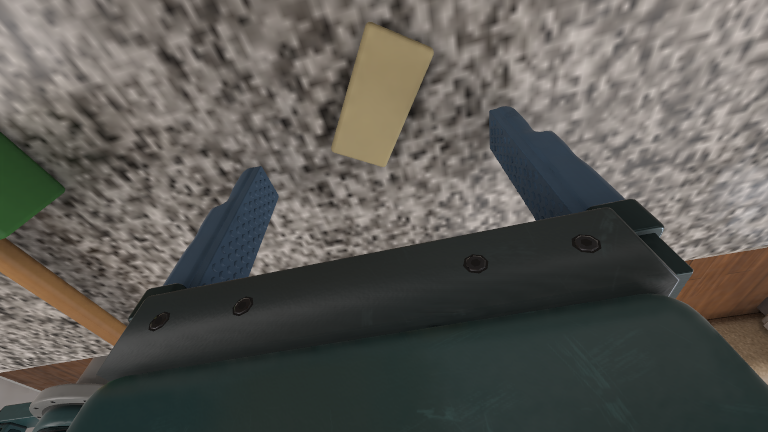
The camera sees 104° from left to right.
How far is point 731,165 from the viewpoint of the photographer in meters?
0.174

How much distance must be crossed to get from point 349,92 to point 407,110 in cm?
2.8

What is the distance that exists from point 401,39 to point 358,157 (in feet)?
0.186

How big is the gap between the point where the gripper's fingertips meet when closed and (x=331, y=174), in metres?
0.032

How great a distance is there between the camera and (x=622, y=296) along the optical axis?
5.1cm

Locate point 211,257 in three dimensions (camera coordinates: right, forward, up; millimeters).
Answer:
(-59, 104, -14)

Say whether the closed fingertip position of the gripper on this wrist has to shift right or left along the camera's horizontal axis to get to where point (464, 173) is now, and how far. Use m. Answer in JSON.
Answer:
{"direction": "right", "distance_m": 0.050}

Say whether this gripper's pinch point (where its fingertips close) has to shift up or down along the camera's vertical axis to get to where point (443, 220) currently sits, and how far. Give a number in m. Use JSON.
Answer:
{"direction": "down", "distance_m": 0.032}

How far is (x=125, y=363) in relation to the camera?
0.204 feet

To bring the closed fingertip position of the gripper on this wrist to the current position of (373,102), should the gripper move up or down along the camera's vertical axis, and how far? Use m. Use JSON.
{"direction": "up", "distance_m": 0.022}

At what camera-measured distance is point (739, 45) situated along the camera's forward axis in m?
0.132

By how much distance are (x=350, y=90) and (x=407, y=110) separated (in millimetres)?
27

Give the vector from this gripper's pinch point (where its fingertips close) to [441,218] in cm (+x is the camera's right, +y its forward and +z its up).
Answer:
(4.1, 4.3, -3.1)

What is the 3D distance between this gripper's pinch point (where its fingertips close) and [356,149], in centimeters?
1.1

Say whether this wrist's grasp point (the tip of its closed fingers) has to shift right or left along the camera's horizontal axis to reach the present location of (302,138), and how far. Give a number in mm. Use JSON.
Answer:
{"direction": "left", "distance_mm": 37}

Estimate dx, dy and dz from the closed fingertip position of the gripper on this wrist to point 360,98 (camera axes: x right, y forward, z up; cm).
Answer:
(-0.6, -1.4, 2.3)

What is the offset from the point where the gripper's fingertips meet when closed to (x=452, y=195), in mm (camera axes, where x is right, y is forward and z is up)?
(45, 31, -17)

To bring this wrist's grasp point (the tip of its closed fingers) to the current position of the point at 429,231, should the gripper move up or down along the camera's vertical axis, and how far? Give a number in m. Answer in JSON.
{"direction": "down", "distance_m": 0.040}

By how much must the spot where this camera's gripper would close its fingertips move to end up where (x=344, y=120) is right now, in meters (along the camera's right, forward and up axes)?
(-0.014, -0.008, 0.016)

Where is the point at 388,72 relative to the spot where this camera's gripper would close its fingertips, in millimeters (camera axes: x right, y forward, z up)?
(6, -21, 32)
